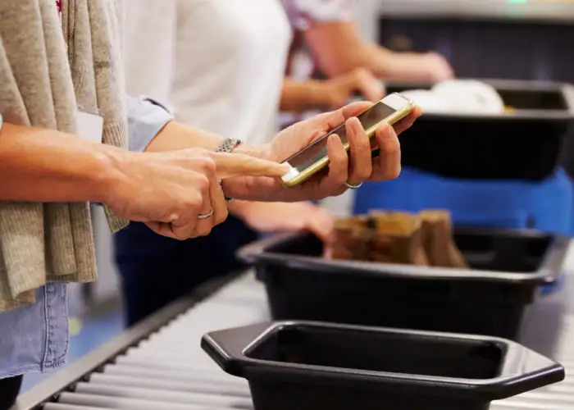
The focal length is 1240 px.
If I'm looking through this camera, how far away is the smartphone at <319, 147>? [m] roughly 1.20m
Which one is closer up, the spot at pixel <153, 9> or the wristwatch at <227, 149>? the wristwatch at <227, 149>
How much farther off is the spot at pixel <489, 252> than the spot at pixel <492, 284>? [m] roughly 0.33m
How far does the pair of brown shoes at <399, 239> lie from the point of view of this shot? [m] roughly 1.48m
Find the distance between the spot at pixel <202, 26> and the camera. [m] roughly 1.68m
The wristwatch at <227, 149> and the pair of brown shoes at <399, 239>: distance? [m] roughly 0.30m
